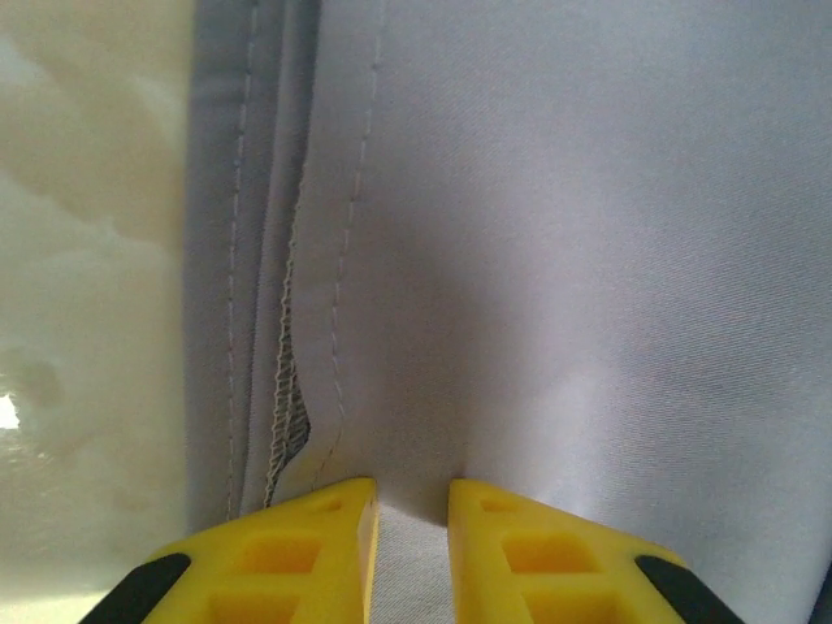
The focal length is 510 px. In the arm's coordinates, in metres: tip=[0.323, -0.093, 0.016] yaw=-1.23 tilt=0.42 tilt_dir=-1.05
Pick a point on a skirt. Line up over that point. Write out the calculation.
Skirt: pixel (559, 260)
Where the gripper would land: (411, 502)
Error right in the picture ≈ 0.029 m
Error up in the picture ≈ 0.042 m
Picture right, in the arm's axes = (cos(yaw), sin(yaw)) = (cos(-1.23), sin(-1.23)) = (0.334, -0.942)
Picture up, in the arm's axes = (-sin(yaw), cos(yaw)) = (0.942, 0.334)
Move = error right * picture right + error up * picture up = 0.029 * (0.334, -0.942) + 0.042 * (0.942, 0.334) = (0.049, -0.013) m
Goal = tip + move = (0.323, -0.093) + (0.049, -0.013) = (0.372, -0.106) m
Distance to move = sqrt(0.049^2 + (-0.013)^2) = 0.051 m
Already lined up (within 0.02 m)? 0.051 >= 0.02, so no
